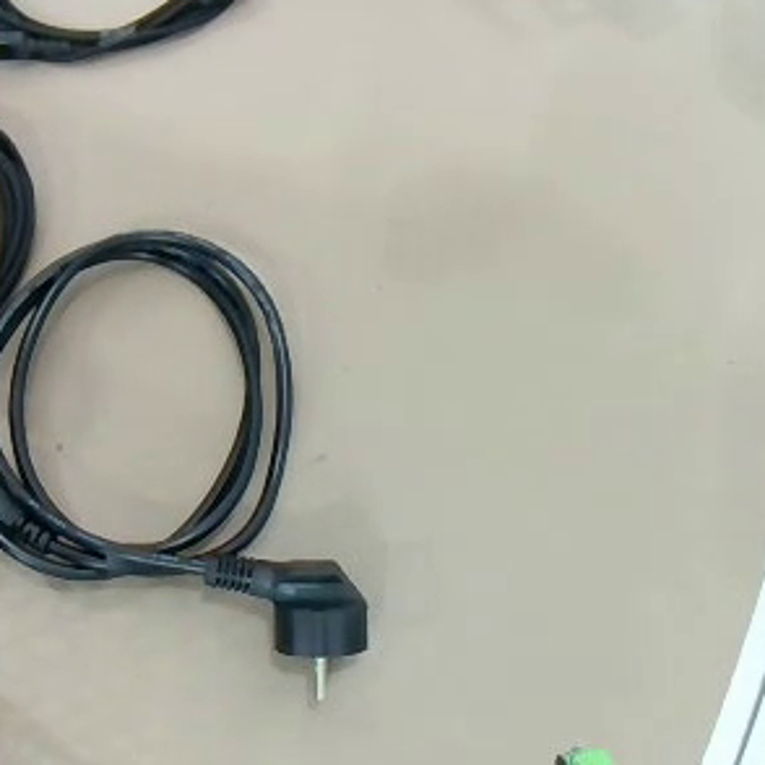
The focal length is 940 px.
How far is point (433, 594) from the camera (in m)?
0.393
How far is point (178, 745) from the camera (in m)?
0.377
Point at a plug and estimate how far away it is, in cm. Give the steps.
Location: (318, 625)
Opposite edges: (273, 624), (337, 564)
Apparent size = √((337 - 273)² + (624 - 564)²) = 88 px
Physical size ≈ 3.4 cm
Distance = focal length × physical size / apparent size = 940 × 3.4 / 88 = 36.3 cm
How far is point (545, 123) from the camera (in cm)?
45.7
